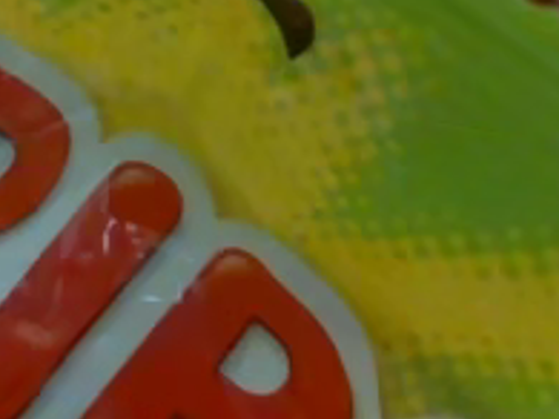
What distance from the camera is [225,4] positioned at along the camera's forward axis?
72mm

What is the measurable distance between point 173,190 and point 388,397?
0.02 meters

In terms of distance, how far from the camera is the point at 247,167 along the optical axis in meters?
0.07

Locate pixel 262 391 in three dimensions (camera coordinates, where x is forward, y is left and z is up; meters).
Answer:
(0.069, 0.001, -0.013)

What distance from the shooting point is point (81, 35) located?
70 millimetres

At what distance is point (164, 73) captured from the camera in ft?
0.23

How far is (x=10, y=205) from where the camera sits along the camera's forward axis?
0.07 m

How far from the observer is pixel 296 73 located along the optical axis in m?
0.07

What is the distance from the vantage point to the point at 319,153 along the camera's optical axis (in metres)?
0.07

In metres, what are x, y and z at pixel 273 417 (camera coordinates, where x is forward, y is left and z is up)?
(0.069, 0.001, -0.015)

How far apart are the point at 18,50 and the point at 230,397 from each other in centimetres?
3.0

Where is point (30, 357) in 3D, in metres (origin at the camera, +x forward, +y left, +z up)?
(0.067, 0.018, -0.011)

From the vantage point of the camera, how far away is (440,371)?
0.07 metres

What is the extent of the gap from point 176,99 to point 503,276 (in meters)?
0.03

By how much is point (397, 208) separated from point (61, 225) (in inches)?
0.97

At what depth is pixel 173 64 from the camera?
0.07 m
